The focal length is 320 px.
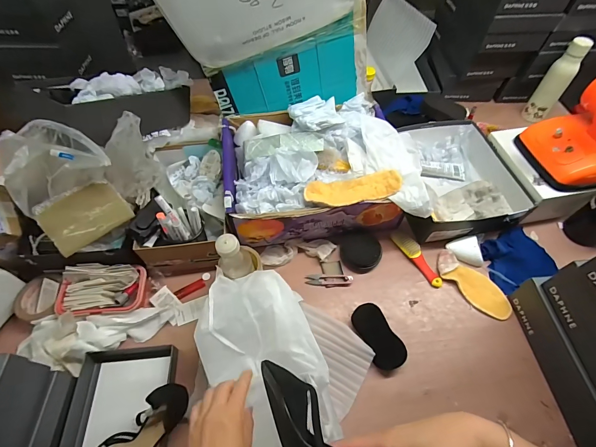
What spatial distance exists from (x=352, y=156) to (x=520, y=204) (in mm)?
417

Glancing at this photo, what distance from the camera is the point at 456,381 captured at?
59.7 centimetres

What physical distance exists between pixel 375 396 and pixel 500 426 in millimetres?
294

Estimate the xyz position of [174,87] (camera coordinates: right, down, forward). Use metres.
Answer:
(-0.289, -0.318, 0.738)

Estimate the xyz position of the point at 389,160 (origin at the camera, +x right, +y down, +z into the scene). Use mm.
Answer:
(194, -132, 667)

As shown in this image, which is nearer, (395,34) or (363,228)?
(363,228)

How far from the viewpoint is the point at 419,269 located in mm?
718

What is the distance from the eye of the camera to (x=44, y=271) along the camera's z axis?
66.0 centimetres

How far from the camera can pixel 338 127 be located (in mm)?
722

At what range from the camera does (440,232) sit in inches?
27.95

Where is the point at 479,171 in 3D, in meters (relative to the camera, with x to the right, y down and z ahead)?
(0.489, -0.141, 0.851)

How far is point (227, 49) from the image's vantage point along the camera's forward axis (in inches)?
25.07

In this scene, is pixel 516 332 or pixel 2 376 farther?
pixel 516 332

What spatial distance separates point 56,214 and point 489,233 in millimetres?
944

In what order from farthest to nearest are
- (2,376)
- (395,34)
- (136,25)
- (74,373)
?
(136,25)
(395,34)
(74,373)
(2,376)

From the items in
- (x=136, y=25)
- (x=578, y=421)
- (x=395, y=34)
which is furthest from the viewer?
(x=136, y=25)

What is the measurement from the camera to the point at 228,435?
0.367 meters

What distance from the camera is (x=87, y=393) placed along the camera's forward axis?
57.4cm

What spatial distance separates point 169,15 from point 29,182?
40.0 centimetres

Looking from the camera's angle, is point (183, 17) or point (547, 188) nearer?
point (183, 17)

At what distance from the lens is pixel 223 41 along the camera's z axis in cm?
61.9

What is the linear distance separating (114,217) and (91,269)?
0.113 meters

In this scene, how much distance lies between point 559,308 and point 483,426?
374mm
